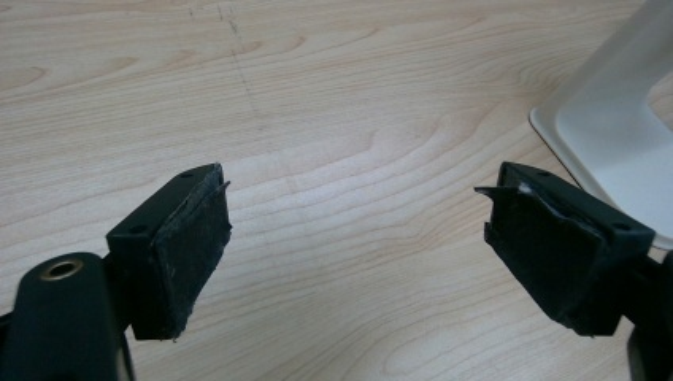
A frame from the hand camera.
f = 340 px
What's the 3D distance the spot at [653, 283] to the spot at [564, 129]? -> Roughly 21.0 cm
Which one is closer up, the spot at [653, 283] or the spot at [307, 32]? -> The spot at [653, 283]
Estimate how far from the lens the spot at [564, 129] is. -> Roughly 23.9 cm
Between the spot at [146, 42] and the spot at [307, 32], how far is it? -> Roughly 11.1 cm
How much distance separates the camera from the spot at [332, 18]? -> Roughly 27.4 cm
Give me the depth of the spot at [146, 42]. -> Roughly 22.7 cm
Say which is more distant from the camera: the spot at [486, 91] or the spot at [181, 305]. -> The spot at [486, 91]
what is distance between the spot at [332, 18] and the spot at [486, 91] -> Roughly 13.4 cm
